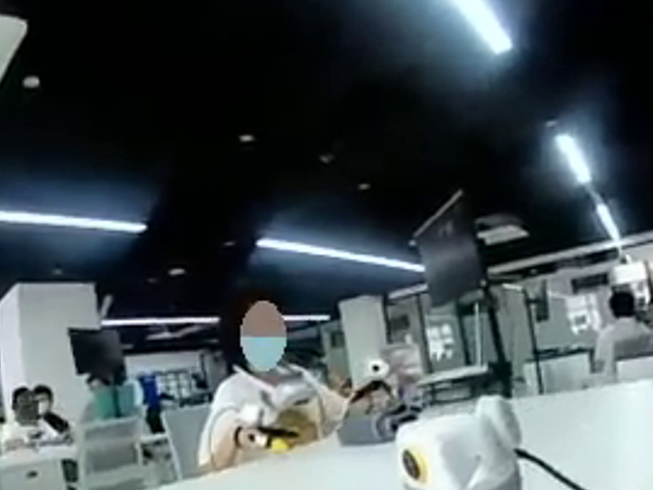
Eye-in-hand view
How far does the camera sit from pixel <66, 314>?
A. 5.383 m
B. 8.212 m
A. 5.383 m
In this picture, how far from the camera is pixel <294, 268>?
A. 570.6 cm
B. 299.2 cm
A. 570.6 cm
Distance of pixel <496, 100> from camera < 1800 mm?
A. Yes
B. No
B. No
